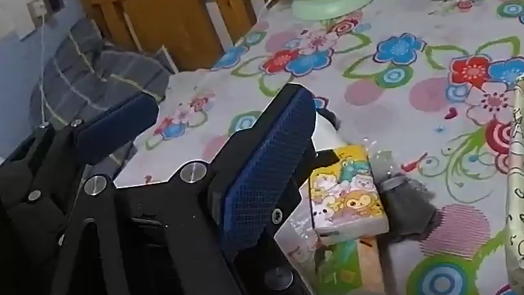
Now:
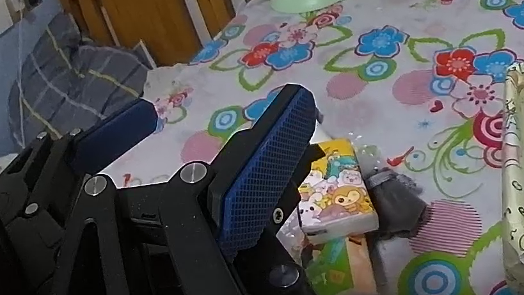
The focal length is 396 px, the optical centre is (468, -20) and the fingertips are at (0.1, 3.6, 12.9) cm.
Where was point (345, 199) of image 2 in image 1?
[357, 203]
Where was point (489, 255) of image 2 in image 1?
[495, 259]
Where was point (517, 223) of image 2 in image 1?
[518, 229]
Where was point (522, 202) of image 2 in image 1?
out of view
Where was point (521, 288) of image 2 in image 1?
out of view
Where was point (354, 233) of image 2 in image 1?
[365, 235]
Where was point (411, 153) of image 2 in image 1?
[424, 159]
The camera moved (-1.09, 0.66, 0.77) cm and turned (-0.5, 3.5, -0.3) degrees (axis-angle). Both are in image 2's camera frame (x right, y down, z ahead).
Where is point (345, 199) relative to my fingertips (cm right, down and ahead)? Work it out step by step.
In image 1: (357, 203)
Lens distortion: noticeable, but triangulation still works here
Without the rotation = (357, 203) rotated by (0.5, -3.5, 0.3) degrees = (330, 202)
Shift in x = 330 − 345 = -15 px
Pixels from centre = 330 − 468 = -138 px
Depth = (focal length × move right − pixels from centre × move ahead) / shift = (396 × (-1.09) − (-138) × 0.77) / (-15) = (-431.64 − (-106.26)) / (-15) = -325.38 / (-15) = 21.7 cm
Right of the camera ≈ -7.9 cm
Down from the camera ≈ 14.1 cm
Offset = (right, down, depth) − fingertips = (-7.9, 14.1, 21.7) − (0.1, 3.6, 12.9) = (-8.0, 10.5, 8.8) cm
Would the fingertips close on that exact spot? no
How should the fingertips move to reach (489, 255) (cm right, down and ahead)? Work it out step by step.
In image 1: (495, 259)
Lens distortion: too large to triangulate
Depth by eye ≈ 24.0 cm
Right of the camera ≈ 1.5 cm
Down from the camera ≈ 20.3 cm
Offset = (right, down, depth) − fingertips = (1.5, 20.3, 24.0) − (0.1, 3.6, 12.9) = (1.4, 16.7, 11.1) cm
Would the fingertips close on that exact spot? no
